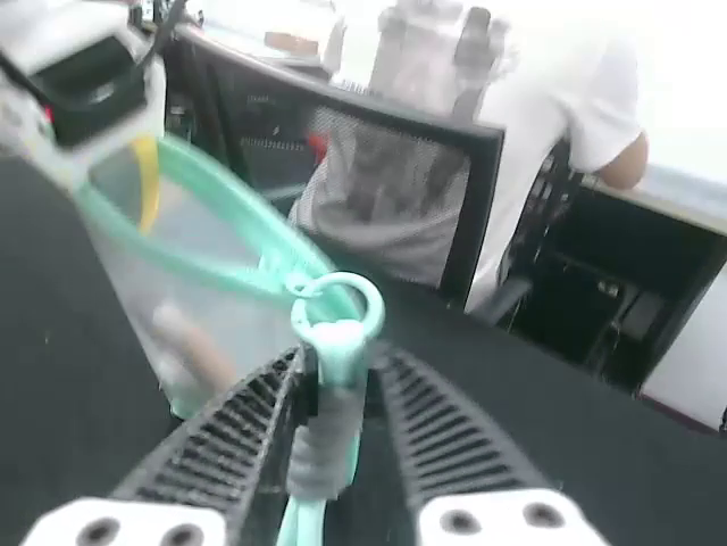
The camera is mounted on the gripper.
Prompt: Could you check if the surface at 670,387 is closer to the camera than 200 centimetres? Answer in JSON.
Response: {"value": true}

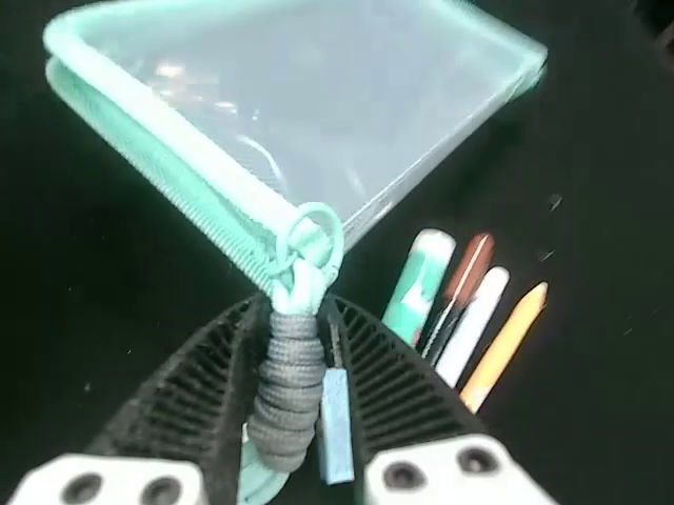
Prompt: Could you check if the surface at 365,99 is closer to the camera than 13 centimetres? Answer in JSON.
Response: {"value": false}

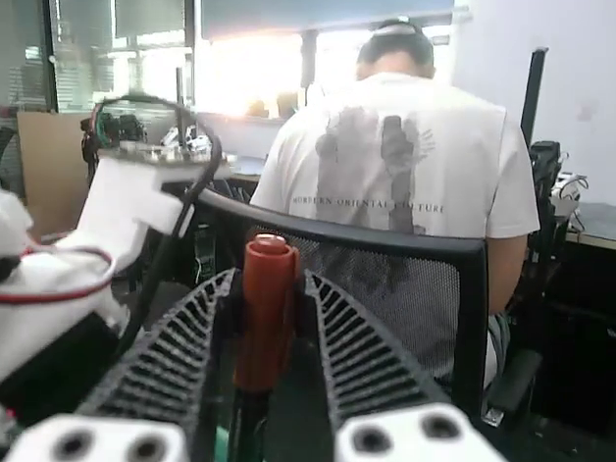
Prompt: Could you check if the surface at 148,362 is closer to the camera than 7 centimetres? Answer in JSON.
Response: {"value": false}

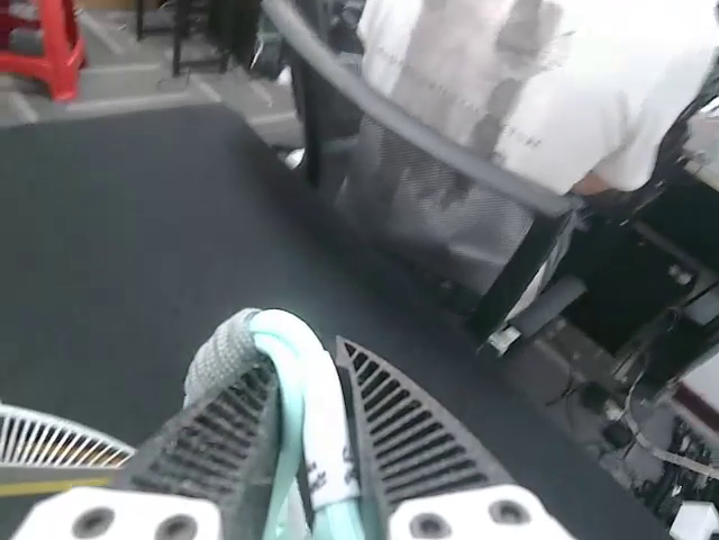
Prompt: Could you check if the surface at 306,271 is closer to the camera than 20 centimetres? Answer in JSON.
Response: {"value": false}

